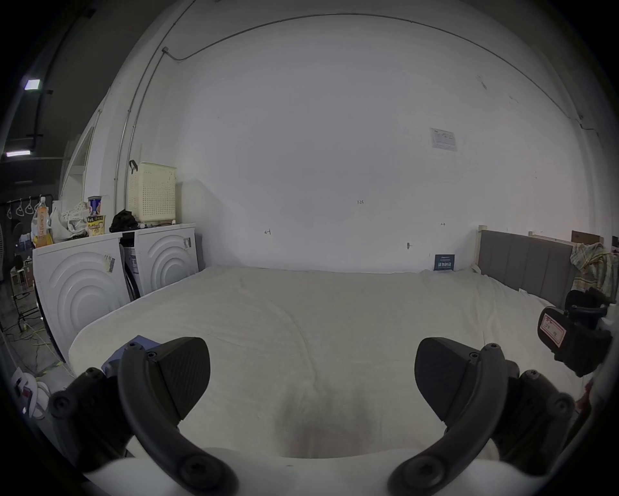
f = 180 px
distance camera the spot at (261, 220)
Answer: Along the camera's viewing axis, the spot at (261, 220) is 1300 mm out.
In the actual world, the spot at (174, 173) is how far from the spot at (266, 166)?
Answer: Between the spot at (174, 173) and the spot at (266, 166), the distance is 836 mm.
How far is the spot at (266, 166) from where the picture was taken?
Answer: The spot at (266, 166) is at a depth of 1233 mm.
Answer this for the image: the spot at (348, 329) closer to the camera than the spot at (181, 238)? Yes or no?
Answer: yes
